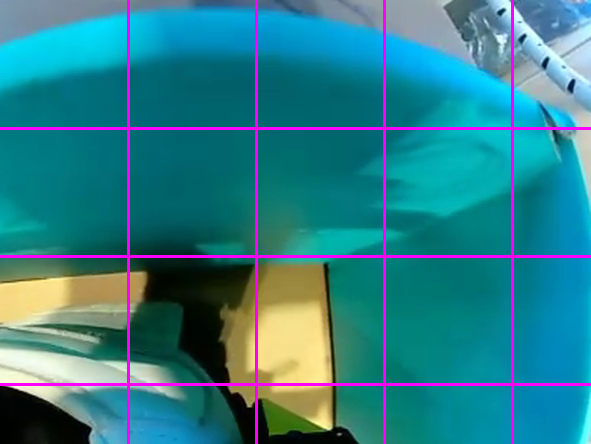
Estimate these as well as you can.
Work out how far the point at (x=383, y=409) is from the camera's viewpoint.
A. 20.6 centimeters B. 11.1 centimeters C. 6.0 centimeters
B
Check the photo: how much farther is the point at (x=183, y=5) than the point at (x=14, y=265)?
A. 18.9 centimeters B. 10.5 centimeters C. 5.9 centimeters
B
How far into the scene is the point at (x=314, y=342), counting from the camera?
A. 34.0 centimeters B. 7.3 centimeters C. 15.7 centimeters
C
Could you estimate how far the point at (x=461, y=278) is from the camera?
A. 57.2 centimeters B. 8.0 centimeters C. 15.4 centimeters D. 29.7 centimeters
B
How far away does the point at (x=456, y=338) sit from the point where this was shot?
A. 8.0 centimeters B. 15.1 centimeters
A
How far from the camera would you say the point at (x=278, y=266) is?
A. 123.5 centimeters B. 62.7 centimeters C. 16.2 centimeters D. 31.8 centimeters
C
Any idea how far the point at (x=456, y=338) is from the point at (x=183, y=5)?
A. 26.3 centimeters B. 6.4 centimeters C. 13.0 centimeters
A
